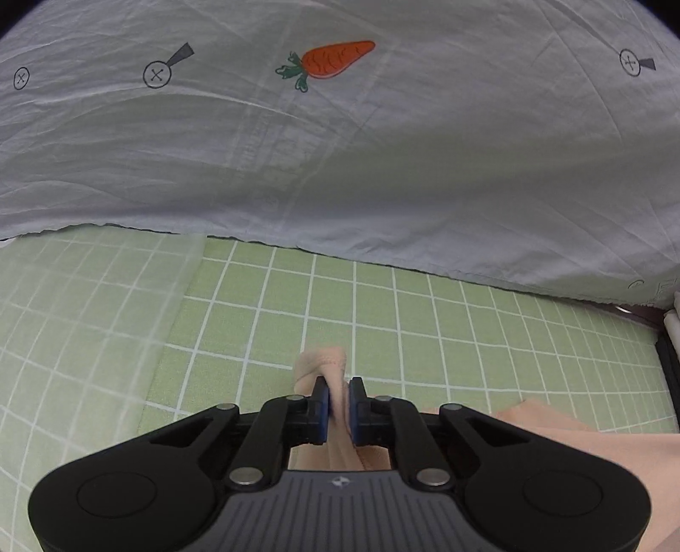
The estimated depth of point [477, 440] from the camera is 0.072 m.
The picture puts point [142, 225] at a depth of 0.272 m.
The estimated depth of point [570, 287] from the camera is 0.317 m.
Point [354, 133] is at a depth of 0.226 m.
Along the camera's viewing axis, point [559, 311] is 0.333 m out.
